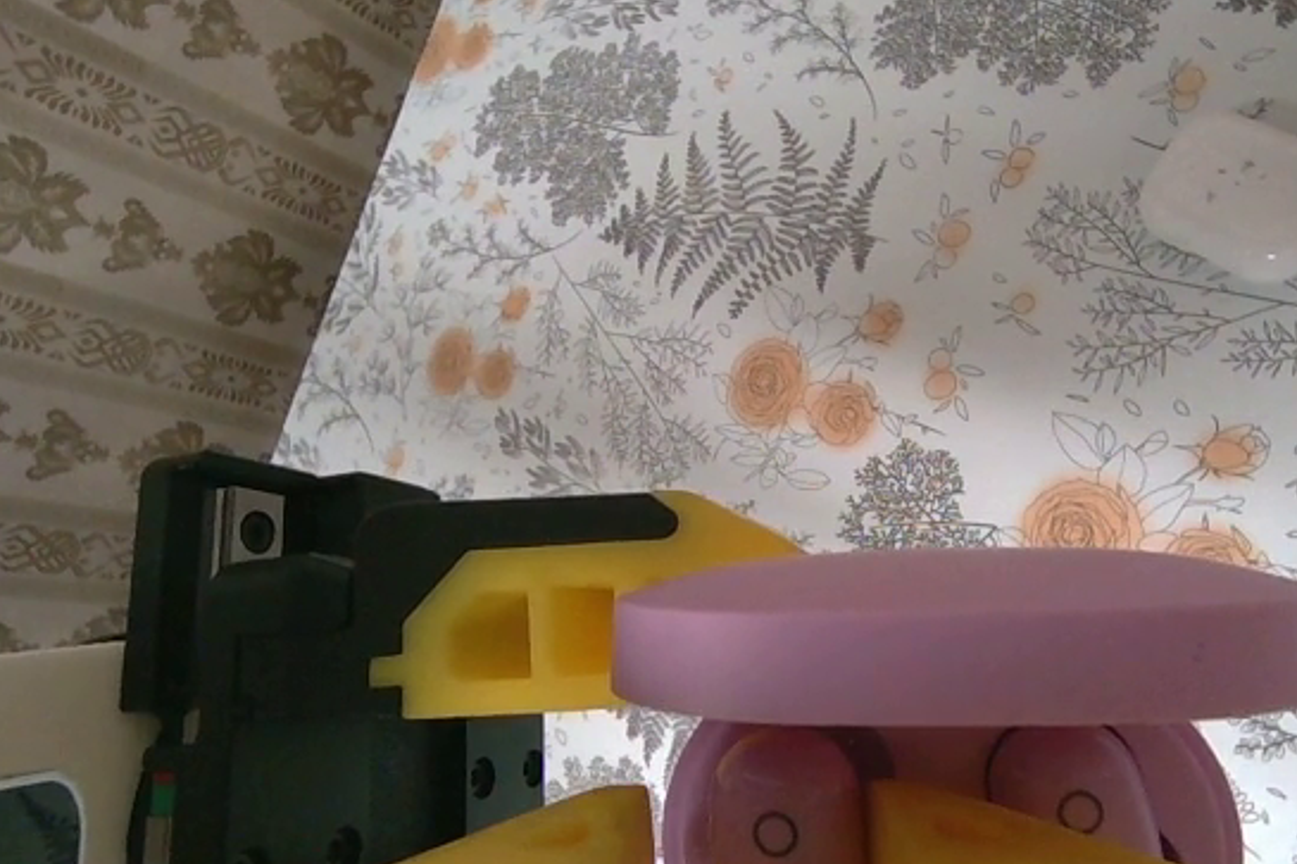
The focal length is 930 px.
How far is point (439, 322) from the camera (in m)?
0.54
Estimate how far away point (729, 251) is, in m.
0.43
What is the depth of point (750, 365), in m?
0.41
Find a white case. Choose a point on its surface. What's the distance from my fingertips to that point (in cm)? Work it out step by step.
Where the fingertips would meet: at (758, 824), depth: about 9.3 cm
White case: at (1252, 191), depth: about 28.8 cm
Ahead = object depth - fingertip depth = 28.8 - 9.3 = 19.5 cm
Right of the fingertips: about 15.7 cm
Down from the fingertips: about -12.3 cm
Straight-line distance = sqrt(ahead^2 + right^2 + down^2) = sqrt(19.5^2 + 15.7^2 + (-12.3)^2) = 27.9 cm
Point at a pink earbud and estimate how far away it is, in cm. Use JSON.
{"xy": [772, 815], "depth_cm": 8.4}
